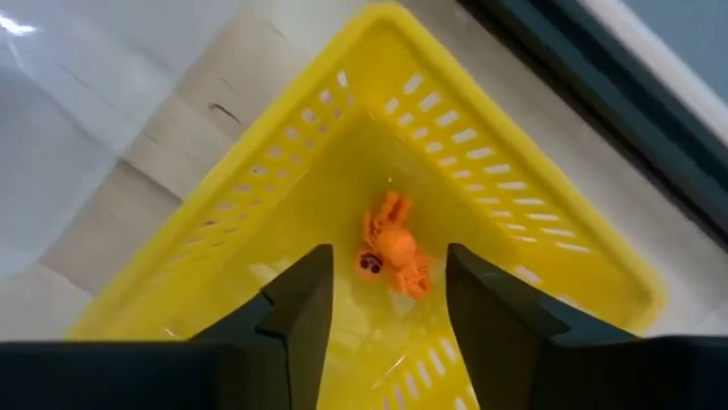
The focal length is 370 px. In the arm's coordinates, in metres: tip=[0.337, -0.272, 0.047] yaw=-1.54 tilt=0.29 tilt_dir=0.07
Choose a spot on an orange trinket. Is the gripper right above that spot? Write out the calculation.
Orange trinket: at (391, 252)
Going straight down, the gripper lands at: (392, 249)
Error right in the picture ~ 0.000 m
Error up in the picture ~ -0.002 m
Picture right, in the arm's axes = (cos(yaw), sin(yaw)) = (cos(-1.54), sin(-1.54)) = (0.031, -1.000)
Picture up, in the arm's axes = (-sin(yaw), cos(yaw)) = (1.000, 0.031)
Move = error right * picture right + error up * picture up = 0.000 * (0.031, -1.000) + (-0.002) * (1.000, 0.031) = (-0.002, 0.000) m
New position = tip + move = (0.337, -0.272) + (-0.002, 0.000) = (0.335, -0.272) m
Length of the move = sqrt((-0.002)**2 + 0.000**2) = 0.002 m
Lined up (within 0.02 m)? 0.002 < 0.02, so yes
